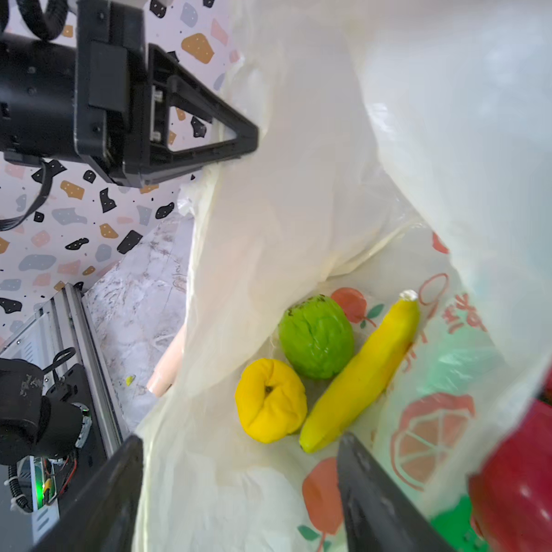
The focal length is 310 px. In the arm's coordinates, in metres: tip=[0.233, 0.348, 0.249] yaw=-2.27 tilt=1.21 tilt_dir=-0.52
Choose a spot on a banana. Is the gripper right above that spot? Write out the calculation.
Banana: at (362, 377)
Spot straight below the gripper: (357, 510)
Offset right in the picture ≈ 0.032 m
Offset up in the picture ≈ 0.085 m
Picture right, in the arm's axes = (cos(yaw), sin(yaw)) = (cos(-2.27), sin(-2.27)) = (-0.644, -0.765)
Picture up, in the arm's axes = (-sin(yaw), cos(yaw)) = (0.765, -0.644)
Move = offset right * picture right + offset up * picture up = 0.032 * (-0.644, -0.765) + 0.085 * (0.765, -0.644) = (0.044, -0.079) m
New position = tip + move = (0.233, 0.348) + (0.044, -0.079) = (0.277, 0.269) m
Length of the move = sqrt(0.044^2 + (-0.079)^2) = 0.090 m
Lined up (within 0.02 m)? 0.090 >= 0.02, so no
